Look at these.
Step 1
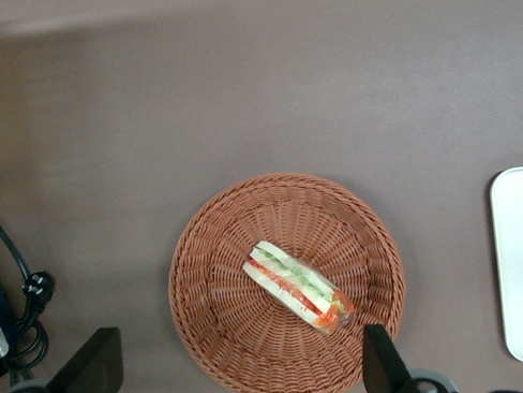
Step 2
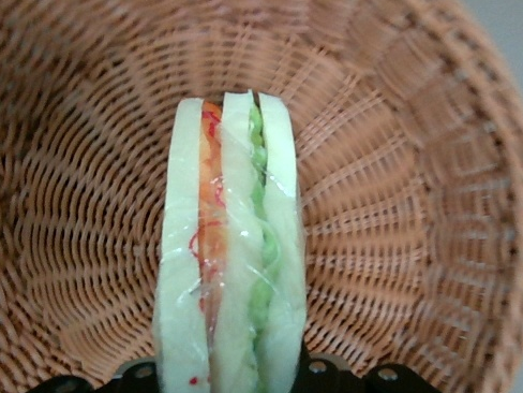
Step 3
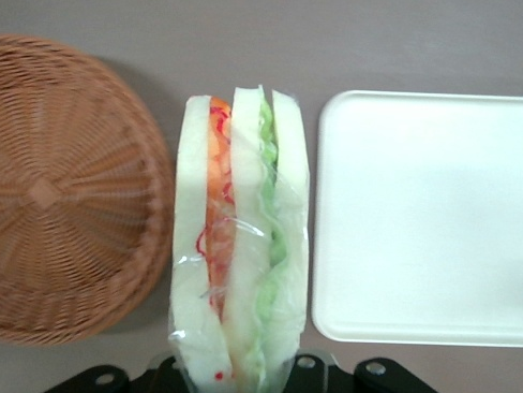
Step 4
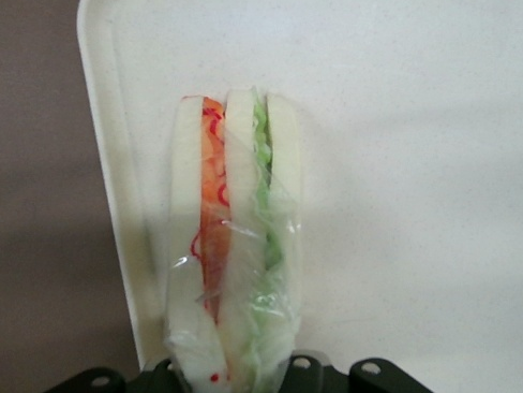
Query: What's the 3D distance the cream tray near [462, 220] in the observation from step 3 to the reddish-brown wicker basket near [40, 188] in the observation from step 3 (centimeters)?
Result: around 44.0 cm
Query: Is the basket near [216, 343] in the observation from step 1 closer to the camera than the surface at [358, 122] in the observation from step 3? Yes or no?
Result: no
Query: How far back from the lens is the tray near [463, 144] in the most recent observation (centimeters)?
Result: around 19.3 cm
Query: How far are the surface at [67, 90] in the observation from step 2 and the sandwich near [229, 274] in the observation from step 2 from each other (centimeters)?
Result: around 15.1 cm
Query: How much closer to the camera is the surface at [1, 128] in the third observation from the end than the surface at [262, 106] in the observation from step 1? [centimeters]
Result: 35.1 cm
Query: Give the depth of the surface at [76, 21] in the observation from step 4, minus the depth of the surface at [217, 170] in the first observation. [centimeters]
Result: -37.9 cm
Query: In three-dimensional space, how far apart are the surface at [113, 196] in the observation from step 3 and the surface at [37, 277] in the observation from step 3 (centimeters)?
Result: around 12.2 cm
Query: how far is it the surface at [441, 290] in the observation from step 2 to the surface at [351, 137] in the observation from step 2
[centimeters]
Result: around 8.9 cm
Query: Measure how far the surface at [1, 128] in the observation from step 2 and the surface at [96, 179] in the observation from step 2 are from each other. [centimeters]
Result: around 4.9 cm
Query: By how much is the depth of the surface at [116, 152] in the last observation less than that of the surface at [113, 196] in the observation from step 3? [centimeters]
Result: 24.2 cm
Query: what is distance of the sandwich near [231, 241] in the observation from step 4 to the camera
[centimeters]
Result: around 11.6 cm
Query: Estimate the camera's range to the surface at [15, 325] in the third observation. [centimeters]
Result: around 43.2 cm
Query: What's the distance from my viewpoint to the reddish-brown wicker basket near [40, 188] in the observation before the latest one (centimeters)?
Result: around 44.5 cm
